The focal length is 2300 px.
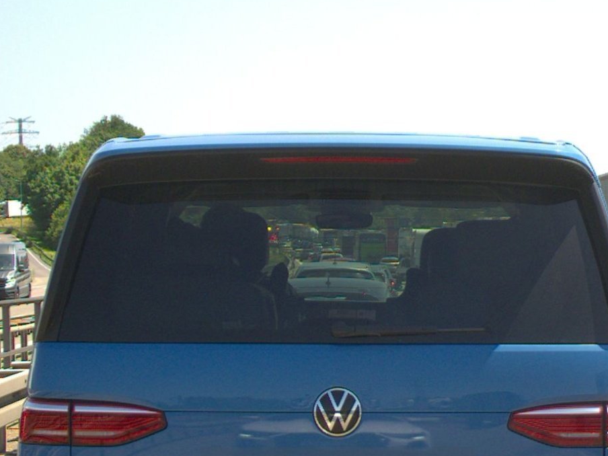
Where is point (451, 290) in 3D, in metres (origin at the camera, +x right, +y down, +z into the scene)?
(0.40, 0.17, 6.22)

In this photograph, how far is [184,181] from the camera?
6.17 meters

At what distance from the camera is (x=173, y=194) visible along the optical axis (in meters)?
6.17

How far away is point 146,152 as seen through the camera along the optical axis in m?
6.98

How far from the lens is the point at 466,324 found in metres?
6.33

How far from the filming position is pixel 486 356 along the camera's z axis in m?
6.10

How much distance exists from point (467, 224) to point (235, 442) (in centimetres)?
85

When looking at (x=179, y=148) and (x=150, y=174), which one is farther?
(x=179, y=148)

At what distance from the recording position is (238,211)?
6220 mm

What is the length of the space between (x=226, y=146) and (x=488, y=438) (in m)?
1.07

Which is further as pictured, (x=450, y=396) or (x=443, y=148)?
(x=443, y=148)

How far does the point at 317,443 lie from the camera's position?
6094 millimetres

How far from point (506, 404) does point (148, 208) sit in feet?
3.62

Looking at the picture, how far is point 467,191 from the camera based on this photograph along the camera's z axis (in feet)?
20.5

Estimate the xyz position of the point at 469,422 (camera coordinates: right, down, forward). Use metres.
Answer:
(0.44, 0.51, 6.12)

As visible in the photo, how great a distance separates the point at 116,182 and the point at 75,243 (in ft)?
0.80

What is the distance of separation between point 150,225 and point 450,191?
82cm

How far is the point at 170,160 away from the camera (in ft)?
20.0

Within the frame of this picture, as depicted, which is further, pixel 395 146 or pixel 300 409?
pixel 395 146

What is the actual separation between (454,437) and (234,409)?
590 millimetres

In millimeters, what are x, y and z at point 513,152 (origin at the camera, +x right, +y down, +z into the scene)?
(588, -211, 6457)
